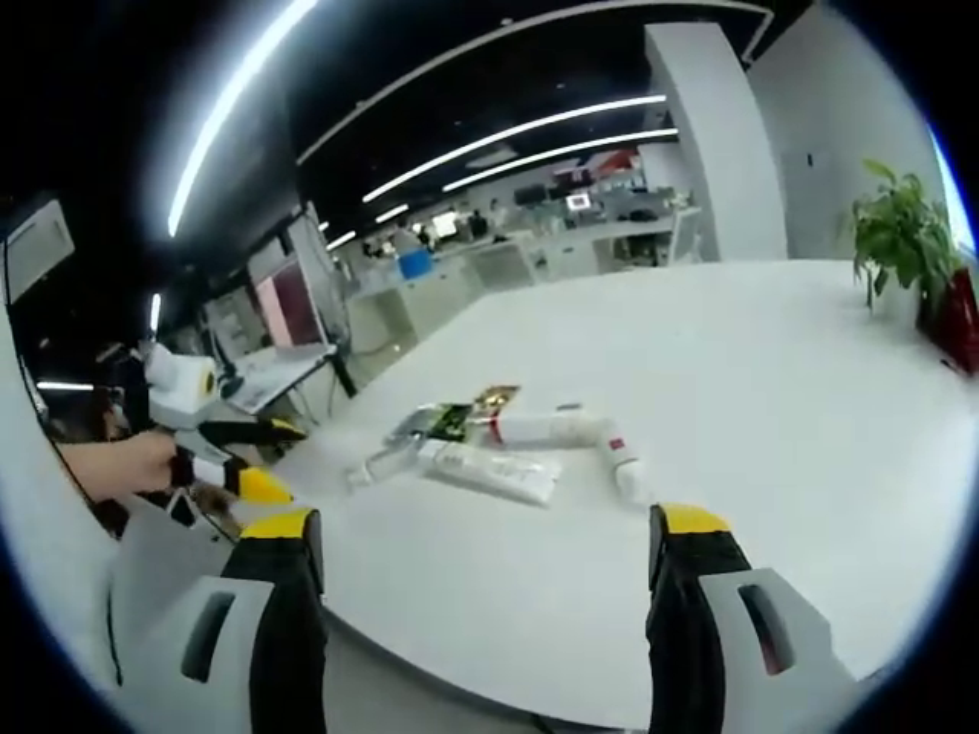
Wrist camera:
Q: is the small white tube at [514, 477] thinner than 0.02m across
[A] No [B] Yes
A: [A]
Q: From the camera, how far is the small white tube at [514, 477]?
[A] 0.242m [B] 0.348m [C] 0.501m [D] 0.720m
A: [B]
